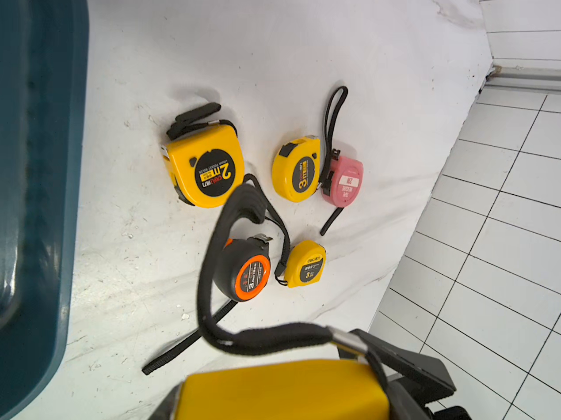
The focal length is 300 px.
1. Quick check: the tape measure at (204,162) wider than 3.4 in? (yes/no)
No
